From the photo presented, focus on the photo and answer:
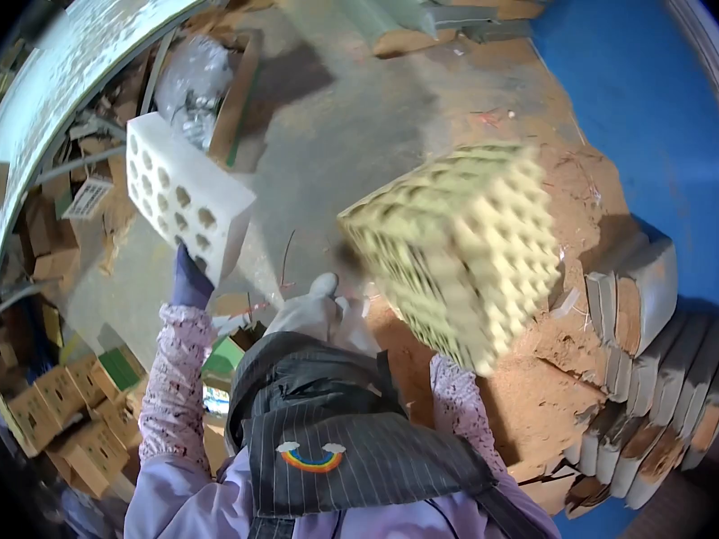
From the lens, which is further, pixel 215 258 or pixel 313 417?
pixel 215 258

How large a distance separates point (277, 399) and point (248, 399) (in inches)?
2.63

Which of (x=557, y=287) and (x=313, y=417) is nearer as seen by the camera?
(x=313, y=417)

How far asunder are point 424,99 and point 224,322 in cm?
152.3

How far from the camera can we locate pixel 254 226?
1.238 m

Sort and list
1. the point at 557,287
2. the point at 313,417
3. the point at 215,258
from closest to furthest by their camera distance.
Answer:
the point at 313,417
the point at 215,258
the point at 557,287

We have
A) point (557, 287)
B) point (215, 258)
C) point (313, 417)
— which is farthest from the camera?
point (557, 287)

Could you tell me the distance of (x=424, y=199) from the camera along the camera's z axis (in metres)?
0.348

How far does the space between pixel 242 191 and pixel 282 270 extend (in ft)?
3.251

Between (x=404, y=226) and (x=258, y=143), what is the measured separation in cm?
118.3

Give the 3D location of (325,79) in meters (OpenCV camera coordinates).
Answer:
(-0.183, -0.979, 1.174)

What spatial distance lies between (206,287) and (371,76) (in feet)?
4.369

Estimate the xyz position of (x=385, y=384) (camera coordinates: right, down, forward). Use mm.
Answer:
(47, 211, 477)

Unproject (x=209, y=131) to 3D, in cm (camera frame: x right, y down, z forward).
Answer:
(-59.1, -53.4, 86.2)

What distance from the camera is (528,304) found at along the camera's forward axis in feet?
1.412

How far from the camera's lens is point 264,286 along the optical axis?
128.1 centimetres

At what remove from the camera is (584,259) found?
4.462 ft

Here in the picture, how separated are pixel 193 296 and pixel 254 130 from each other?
44.35 inches

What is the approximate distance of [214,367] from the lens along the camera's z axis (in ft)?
2.834

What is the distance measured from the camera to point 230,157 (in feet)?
3.760

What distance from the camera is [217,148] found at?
38.00 inches

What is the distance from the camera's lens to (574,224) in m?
1.356
